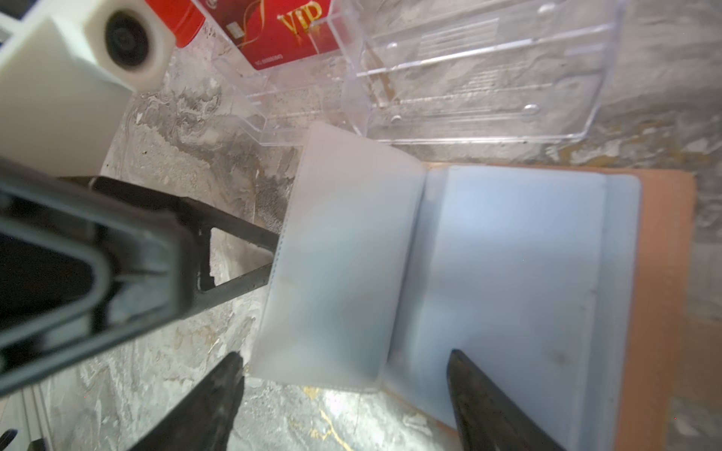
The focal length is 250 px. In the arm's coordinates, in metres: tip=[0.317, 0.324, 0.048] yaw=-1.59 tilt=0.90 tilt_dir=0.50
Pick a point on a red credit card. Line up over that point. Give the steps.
Red credit card: at (281, 31)
Going straight down, the gripper lands at: (376, 355)
Gap right in the image ≈ -0.039 m
Gap up in the image ≈ 0.166 m
Image right, in the arm's axes = (cos(yaw), sin(yaw)) = (cos(-1.59), sin(-1.59)) = (-0.019, -1.000)
Image up, in the arm's axes = (-sin(yaw), cos(yaw)) = (1.000, -0.019)
Move = gap right * image right + gap up * image up = -0.039 * (-0.019, -1.000) + 0.166 * (1.000, -0.019) = (0.167, 0.036) m
Goal = tip + move = (0.317, 0.324) + (0.167, 0.036) = (0.484, 0.360) m
Length of the move = sqrt(0.167^2 + 0.036^2) = 0.171 m
Lined up before moving (within 0.02 m)? 0.171 >= 0.02, so no
